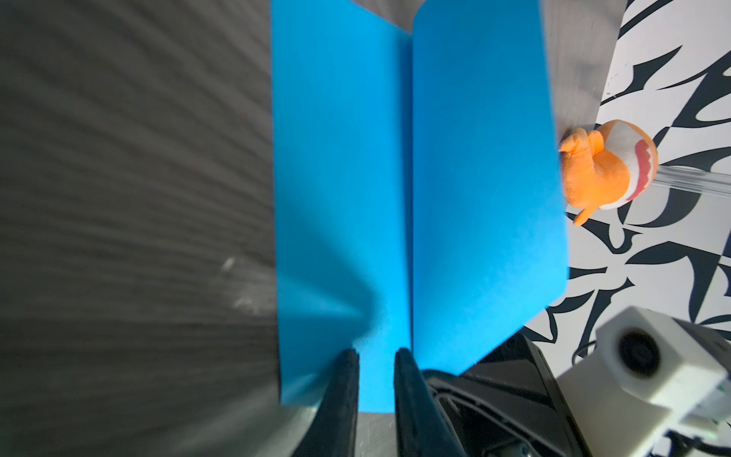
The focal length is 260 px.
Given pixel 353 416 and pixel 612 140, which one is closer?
pixel 353 416

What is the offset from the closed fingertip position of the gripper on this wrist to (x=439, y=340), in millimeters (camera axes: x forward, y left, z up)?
(17, -29, 2)

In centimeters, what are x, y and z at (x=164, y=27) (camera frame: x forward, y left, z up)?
(3.6, 2.9, 2.5)

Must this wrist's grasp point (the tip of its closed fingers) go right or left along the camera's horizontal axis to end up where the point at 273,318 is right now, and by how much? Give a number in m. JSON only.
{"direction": "left", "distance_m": 0.025}

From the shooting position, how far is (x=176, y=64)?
0.038 meters

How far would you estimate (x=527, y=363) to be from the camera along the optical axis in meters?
0.145

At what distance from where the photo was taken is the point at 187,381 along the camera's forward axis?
53 mm

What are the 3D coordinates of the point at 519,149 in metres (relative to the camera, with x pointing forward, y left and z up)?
(0.073, -0.041, 0.018)

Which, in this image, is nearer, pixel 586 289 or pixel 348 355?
pixel 348 355

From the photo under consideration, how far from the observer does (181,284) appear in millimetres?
47

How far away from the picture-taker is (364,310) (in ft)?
0.291

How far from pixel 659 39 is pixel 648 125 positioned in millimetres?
212

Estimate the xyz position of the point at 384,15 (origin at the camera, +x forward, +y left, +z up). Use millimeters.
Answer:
(67, -3, 50)

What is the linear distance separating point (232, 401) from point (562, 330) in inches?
32.44

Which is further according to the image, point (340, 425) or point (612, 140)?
point (612, 140)

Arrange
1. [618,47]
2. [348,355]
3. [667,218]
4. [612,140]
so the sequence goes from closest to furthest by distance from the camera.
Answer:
[348,355]
[612,140]
[618,47]
[667,218]

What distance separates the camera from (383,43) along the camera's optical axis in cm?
6.8

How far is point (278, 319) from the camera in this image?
0.066 metres

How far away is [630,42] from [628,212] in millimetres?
420

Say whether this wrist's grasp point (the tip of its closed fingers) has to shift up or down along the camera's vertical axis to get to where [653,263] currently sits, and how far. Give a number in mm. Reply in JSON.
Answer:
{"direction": "down", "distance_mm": 50}

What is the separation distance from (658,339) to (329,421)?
0.152 meters

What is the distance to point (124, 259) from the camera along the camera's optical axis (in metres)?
0.040

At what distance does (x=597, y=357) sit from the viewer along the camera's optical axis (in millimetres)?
138

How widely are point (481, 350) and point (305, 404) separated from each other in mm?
74

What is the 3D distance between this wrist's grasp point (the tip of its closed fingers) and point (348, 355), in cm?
1.4

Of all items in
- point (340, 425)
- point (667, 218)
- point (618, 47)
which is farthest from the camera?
point (667, 218)
